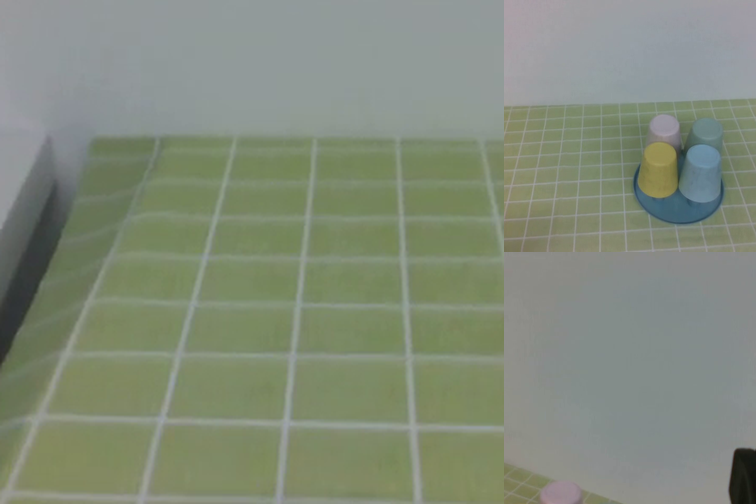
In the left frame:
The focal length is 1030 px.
Guess how far the point at <106, 255> is from the lens. Report lengths in centimetres.

The estimated depth of the point at <106, 255> from the camera is 52.1cm.

Compute the depth of the point at <34, 282> in camera coordinates. Report lengths in centimetres.

The camera depth at the point at <34, 282> is 58.8cm.

Depth estimate for the point at <38, 274>, please. Report lengths in centimetres.

The point at <38, 274> is at a depth of 59.7cm.

